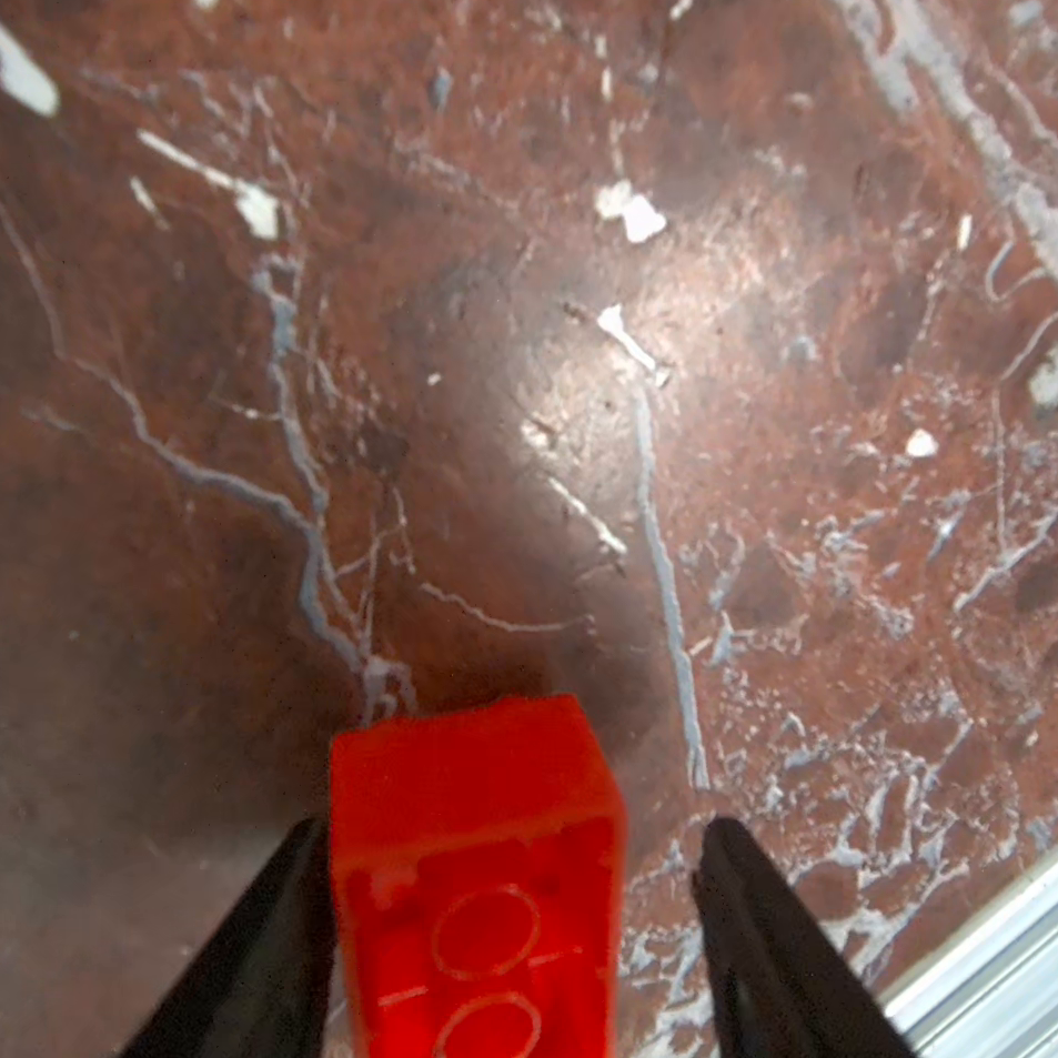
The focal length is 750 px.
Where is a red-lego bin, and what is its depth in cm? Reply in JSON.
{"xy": [475, 802], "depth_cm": 8.2}
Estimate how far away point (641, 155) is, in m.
0.085
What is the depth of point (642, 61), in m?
0.082
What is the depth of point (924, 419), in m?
0.106
